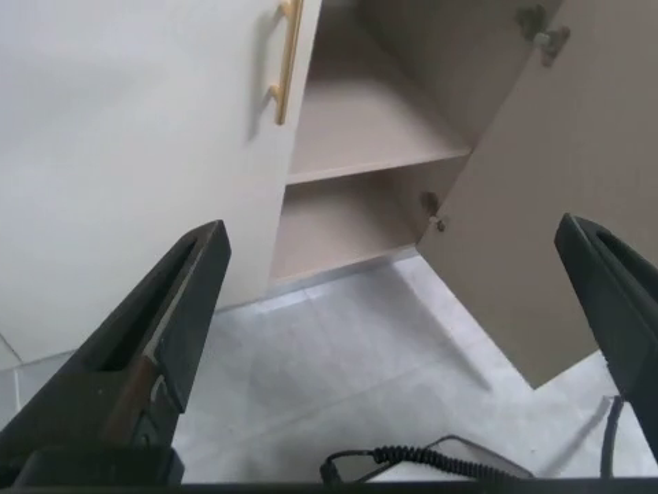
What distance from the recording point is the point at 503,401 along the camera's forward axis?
39.06 inches

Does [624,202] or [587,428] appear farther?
[587,428]

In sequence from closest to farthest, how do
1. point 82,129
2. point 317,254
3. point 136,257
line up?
1. point 82,129
2. point 136,257
3. point 317,254

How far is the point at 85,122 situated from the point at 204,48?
0.133 m

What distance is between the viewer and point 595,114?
1.891 feet

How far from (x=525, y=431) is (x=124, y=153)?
3.154ft

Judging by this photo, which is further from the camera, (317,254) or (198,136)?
(317,254)

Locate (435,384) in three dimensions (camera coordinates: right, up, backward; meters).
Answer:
(0.237, -0.305, -0.973)

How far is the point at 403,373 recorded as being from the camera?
97.3 centimetres

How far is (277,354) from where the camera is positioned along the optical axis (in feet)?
3.071

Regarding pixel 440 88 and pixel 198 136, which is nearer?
pixel 198 136

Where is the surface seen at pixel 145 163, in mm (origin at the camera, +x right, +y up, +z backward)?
(-199, 91, -507)

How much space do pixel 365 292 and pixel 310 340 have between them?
0.194 meters

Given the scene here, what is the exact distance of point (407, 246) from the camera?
0.996 meters

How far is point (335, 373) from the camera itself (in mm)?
938

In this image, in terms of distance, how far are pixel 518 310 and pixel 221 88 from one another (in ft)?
2.108

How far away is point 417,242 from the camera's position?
100.7 cm

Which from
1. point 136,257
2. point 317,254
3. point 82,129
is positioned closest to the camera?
point 82,129

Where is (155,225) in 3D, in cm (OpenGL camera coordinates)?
(-22.2, 2.7, -59.5)

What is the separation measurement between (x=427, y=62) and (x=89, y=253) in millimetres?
675

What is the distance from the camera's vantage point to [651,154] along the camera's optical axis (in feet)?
1.739

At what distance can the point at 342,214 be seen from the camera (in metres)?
0.948

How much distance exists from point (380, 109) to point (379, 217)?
0.876 ft
